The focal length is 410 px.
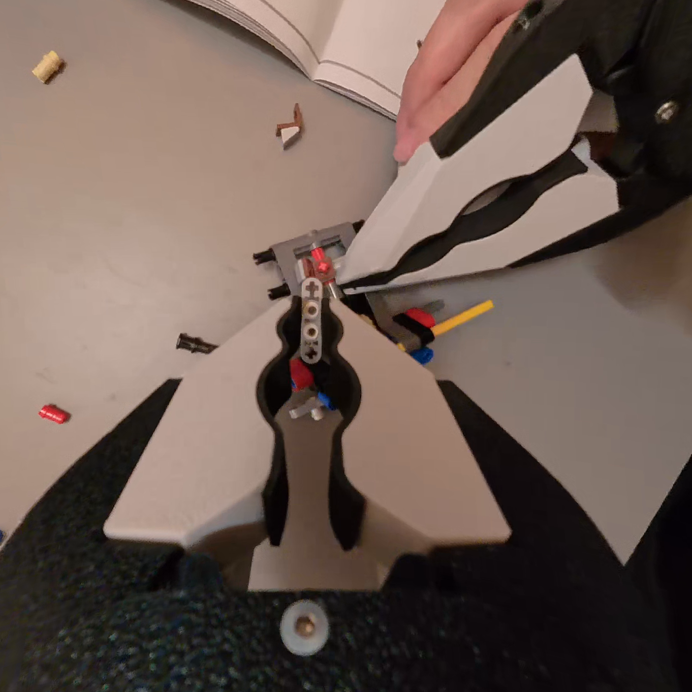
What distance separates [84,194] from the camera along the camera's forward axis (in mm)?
163

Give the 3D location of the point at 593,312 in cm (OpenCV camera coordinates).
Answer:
(12.7, -1.8, 22.8)

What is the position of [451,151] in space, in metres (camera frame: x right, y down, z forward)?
(0.031, -0.060, 0.129)

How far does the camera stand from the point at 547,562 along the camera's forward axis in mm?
64

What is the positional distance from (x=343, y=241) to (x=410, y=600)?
15.3 cm

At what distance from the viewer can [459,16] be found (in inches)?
5.41

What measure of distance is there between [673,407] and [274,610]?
27.0 cm

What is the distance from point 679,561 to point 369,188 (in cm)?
27.4

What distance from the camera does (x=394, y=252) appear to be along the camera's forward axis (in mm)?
154

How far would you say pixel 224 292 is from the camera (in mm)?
181

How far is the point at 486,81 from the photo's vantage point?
0.119m

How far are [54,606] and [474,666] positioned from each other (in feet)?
0.177

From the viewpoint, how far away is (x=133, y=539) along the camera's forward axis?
0.199ft

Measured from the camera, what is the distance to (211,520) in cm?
6.4

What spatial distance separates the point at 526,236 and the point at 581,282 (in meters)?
0.087

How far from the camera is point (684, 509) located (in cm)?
25.9

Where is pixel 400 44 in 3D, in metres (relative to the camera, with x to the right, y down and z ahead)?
(0.023, -0.138, 0.190)
